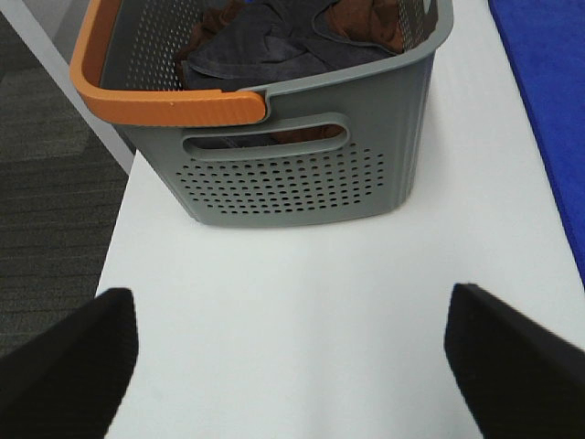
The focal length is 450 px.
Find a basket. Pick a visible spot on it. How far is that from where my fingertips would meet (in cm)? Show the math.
Where the fingertips would meet: at (290, 318), depth ≈ 12.1 cm
Basket: at (356, 174), depth ≈ 36.6 cm
Forward = object depth - fingertip depth = 36.6 - 12.1 = 24.5 cm
Right of the fingertips ≈ 5.4 cm
Down from the fingertips ≈ -5.2 cm
Straight-line distance = √(forward² + right² + down²) = √(24.5² + 5.4² + (-5.2)²) = 25.6 cm
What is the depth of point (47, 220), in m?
1.343
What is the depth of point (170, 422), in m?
0.361
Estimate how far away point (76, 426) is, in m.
0.089
